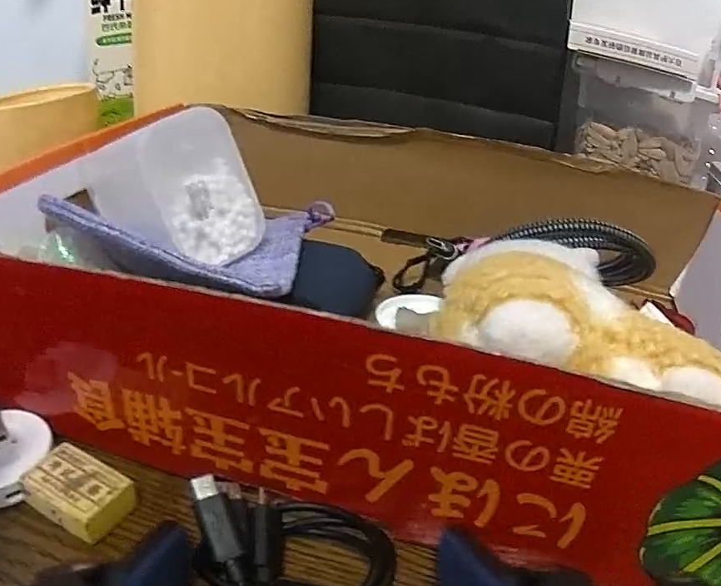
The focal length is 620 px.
[request] Tell me the distance from the viewpoint to point (42, 72). Reply in plain English.
[reply] The z-distance from the camera to point (42, 72) is 76.4 cm.
[request] Determine whether point (546, 549) is positioned at a distance of less than 9 cm from the camera.
[reply] no
[request] Kindly provide the distance between point (252, 128) and point (546, 549). Reply in plain English.
[reply] Going straight from point (252, 128) to point (546, 549) covers 29.5 cm.
[request] Looking at this photo, what's the depth of point (252, 128)? Reply in plain English.
[reply] In camera coordinates, point (252, 128) has a depth of 36.4 cm.
[request] Tell me the distance from the camera to point (589, 181). Reply in plain English.
[reply] Point (589, 181) lies at roughly 32.1 cm from the camera.
